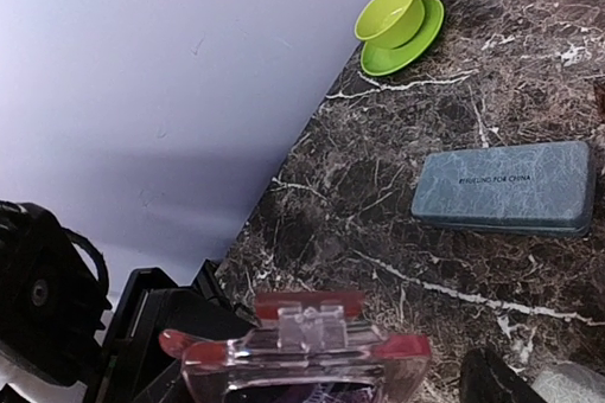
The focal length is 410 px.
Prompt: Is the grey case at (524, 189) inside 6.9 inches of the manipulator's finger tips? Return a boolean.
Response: false

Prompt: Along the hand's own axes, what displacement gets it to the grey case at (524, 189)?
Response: 5.6 inches to the right, then 2.0 inches down, then 7.4 inches forward

